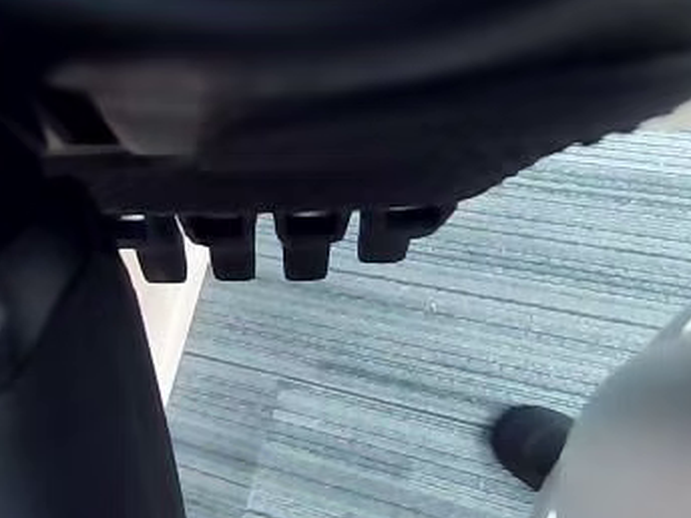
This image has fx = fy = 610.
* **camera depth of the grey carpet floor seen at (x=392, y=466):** 56.2 centimeters.
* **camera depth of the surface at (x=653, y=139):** 62.9 centimeters.
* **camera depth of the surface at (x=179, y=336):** 61.8 centimeters.
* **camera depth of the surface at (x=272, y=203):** 7.8 centimeters.
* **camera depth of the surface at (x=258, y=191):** 7.4 centimeters.
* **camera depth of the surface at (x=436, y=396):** 57.8 centimeters.
